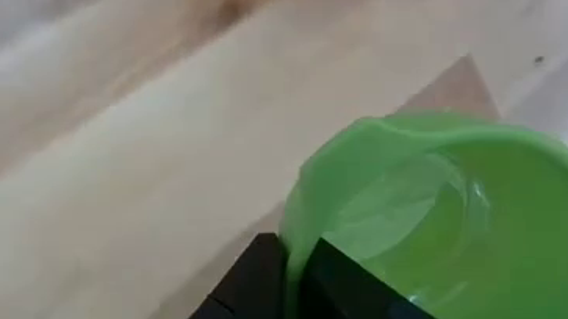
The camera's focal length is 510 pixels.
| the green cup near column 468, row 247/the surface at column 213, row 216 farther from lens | surface at column 213, row 216 |
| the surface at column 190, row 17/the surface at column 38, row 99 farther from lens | surface at column 190, row 17 |
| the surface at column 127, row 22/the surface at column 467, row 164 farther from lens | surface at column 127, row 22 |
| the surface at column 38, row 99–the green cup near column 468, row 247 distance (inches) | 7.0 |
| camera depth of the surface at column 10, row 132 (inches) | 8.1 |
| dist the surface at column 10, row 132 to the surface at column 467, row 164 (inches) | 7.0 |
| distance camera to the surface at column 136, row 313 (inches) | 9.1 |
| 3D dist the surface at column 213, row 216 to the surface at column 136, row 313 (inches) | 2.3 |
